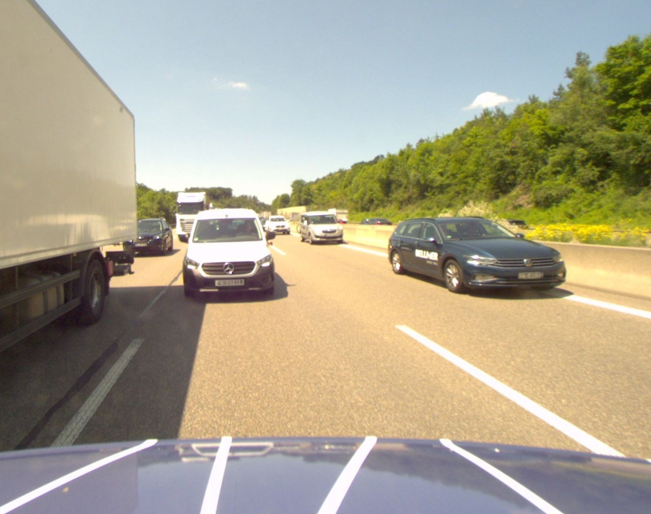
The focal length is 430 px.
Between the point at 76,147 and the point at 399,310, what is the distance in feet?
18.9

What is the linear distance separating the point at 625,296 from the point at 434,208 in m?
72.0

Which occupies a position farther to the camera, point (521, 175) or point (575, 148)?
point (521, 175)

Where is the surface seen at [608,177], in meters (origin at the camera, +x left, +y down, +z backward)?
(-26.10, -8.02, -48.37)

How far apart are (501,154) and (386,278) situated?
54.0 meters

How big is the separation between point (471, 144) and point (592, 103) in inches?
1081

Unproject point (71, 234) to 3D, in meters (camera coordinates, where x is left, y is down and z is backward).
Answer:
(3.26, -0.28, -4.86)

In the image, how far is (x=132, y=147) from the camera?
8.40 meters

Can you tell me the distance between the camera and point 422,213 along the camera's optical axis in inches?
3078

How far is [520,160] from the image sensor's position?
5953 cm

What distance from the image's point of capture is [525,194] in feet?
198

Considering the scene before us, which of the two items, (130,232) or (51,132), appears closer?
(51,132)

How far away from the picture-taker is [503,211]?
58.4 meters

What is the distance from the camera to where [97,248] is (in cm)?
590

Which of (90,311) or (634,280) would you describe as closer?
(90,311)

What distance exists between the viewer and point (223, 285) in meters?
7.36

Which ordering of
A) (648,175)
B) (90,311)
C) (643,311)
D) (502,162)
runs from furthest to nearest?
(502,162)
(648,175)
(643,311)
(90,311)

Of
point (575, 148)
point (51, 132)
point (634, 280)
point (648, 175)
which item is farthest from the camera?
point (575, 148)

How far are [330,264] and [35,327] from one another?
1122 cm

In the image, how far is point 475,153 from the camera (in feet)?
237

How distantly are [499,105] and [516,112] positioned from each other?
15.5 meters

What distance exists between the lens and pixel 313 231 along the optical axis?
76.6ft

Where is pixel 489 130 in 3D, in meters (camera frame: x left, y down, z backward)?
(-22.58, -18.85, -68.35)
